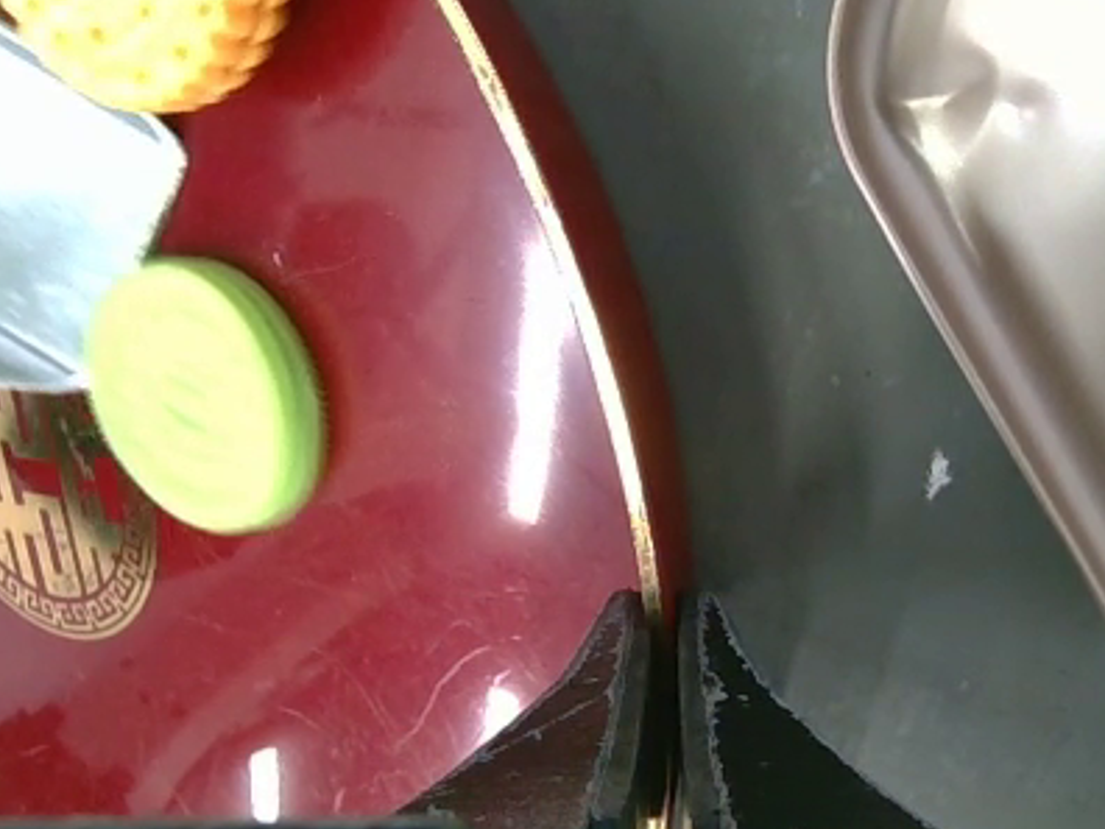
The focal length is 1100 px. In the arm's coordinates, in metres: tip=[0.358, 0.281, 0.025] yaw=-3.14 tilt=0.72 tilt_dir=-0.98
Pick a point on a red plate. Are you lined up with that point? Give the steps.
Red plate: pixel (143, 665)
Spot straight below the gripper: (695, 593)
Gap right in the picture ≈ -0.113 m
Gap up in the picture ≈ -0.035 m
Picture right, in the arm's axes = (cos(yaw), sin(yaw)) = (cos(-3.14), sin(-3.14)) = (-1.000, -0.002)
Picture up, in the arm's axes = (-sin(yaw), cos(yaw)) = (0.002, -1.000)
Move = gap right × picture right + gap up × picture up = -0.113 × (-1.000, -0.002) + (-0.035) × (0.002, -1.000) = (0.113, 0.035) m
New position = tip + move = (0.358, 0.281) + (0.113, 0.035) = (0.471, 0.316) m
Distance to move = √(0.113² + 0.035²) = 0.118 m
Lined up (within 0.02 m)? 0.118 ≥ 0.02, so no
